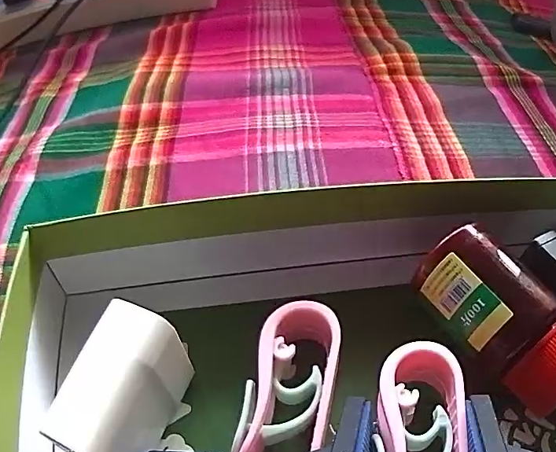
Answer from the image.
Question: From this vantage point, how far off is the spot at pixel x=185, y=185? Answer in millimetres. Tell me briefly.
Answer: The spot at pixel x=185, y=185 sits 194 millimetres from the camera.

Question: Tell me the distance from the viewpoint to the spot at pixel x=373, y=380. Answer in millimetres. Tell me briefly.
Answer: From where the picture was taken, the spot at pixel x=373, y=380 is about 135 millimetres away.

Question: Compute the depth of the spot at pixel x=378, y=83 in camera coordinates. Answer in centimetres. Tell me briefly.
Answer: From the lens, the spot at pixel x=378, y=83 is about 24.7 centimetres away.

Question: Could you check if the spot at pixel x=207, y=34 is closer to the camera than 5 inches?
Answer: nope

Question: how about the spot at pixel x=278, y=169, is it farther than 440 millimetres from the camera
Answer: nope

